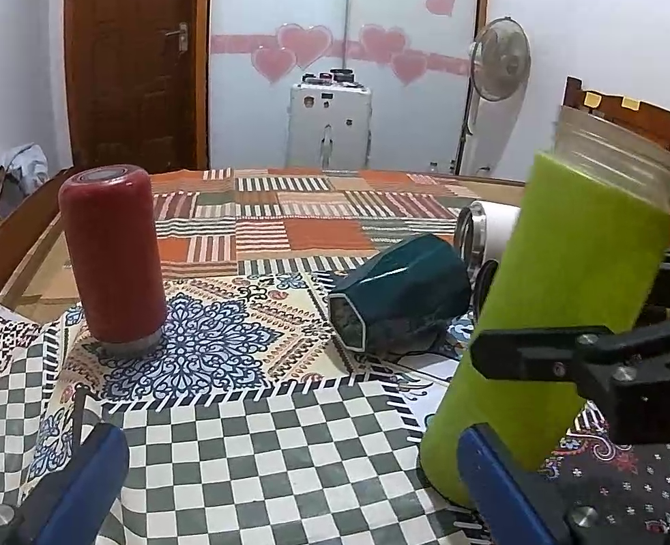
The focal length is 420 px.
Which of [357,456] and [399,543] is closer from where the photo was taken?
[399,543]

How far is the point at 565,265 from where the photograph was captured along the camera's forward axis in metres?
0.116

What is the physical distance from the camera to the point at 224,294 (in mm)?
344

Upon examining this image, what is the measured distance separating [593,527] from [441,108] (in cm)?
242.8

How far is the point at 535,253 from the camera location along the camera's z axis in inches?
4.83

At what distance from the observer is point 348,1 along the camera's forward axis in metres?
1.821

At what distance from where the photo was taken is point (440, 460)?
17.7cm

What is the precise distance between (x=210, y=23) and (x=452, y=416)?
6.943ft

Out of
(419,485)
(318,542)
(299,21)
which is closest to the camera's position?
(318,542)

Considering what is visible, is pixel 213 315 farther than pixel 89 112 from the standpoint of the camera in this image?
No

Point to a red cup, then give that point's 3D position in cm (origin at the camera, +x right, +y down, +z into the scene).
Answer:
(112,259), at (-12.9, -0.9, 22.1)

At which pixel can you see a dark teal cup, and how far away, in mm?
(396, 297), 262 mm

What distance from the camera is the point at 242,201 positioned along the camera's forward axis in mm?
1055

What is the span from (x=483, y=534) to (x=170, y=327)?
0.251 metres

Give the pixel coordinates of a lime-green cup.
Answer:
[559,307]

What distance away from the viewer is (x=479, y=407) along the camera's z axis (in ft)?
0.500

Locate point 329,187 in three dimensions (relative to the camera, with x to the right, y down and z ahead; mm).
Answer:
(-13, -250, 1221)

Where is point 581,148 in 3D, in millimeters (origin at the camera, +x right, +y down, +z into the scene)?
(77, -40, 110)

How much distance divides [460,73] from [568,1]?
0.843m

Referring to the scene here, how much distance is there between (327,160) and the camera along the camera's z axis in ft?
6.023
